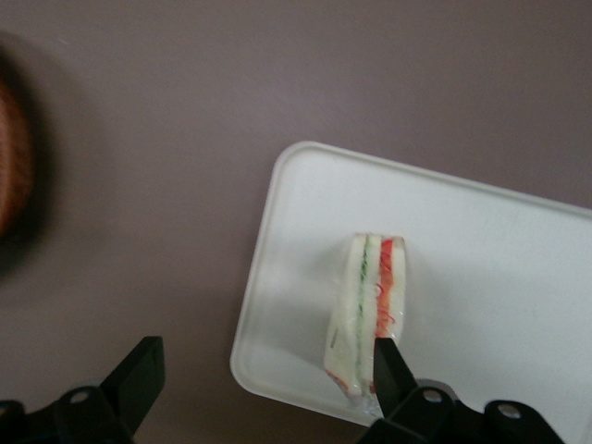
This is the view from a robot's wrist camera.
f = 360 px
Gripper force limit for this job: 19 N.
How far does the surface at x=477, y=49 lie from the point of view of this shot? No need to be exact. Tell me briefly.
Roughly 321 millimeters.

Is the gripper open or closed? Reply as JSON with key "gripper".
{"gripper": "open"}

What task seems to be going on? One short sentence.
The gripper seems to be picking up or placing a wrapped item on a tray.

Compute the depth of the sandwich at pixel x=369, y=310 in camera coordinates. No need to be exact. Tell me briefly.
303 millimeters from the camera.

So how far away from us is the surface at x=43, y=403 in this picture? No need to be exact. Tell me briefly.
422 millimeters, roughly.

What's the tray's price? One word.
Unknown

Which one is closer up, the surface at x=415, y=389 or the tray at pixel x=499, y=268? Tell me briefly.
The nearer one is the surface at x=415, y=389.

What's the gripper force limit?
19 N

